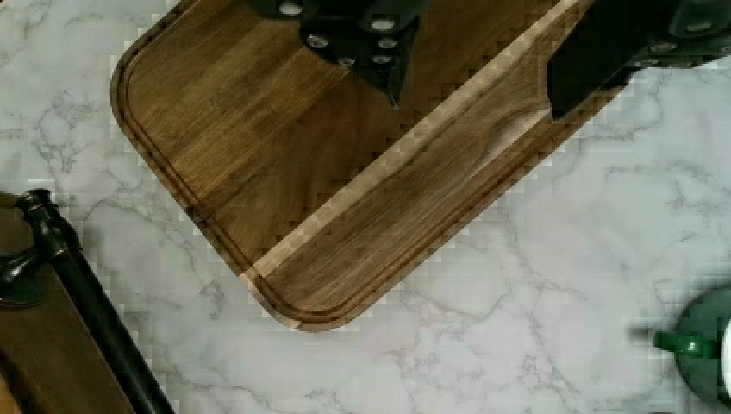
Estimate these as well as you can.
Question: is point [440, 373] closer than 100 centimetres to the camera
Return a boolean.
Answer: true

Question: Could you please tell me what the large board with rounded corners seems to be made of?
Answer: It seems to be made of wood.

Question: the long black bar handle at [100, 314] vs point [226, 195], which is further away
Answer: point [226, 195]

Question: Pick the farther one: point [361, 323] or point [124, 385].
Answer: point [361, 323]

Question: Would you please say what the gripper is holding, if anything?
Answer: The gripper doesn't appear to be holding anything.

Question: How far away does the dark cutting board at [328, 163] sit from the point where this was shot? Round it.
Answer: 44 centimetres

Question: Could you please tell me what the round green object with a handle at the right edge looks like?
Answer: It looks like a green mug, only partly in view.

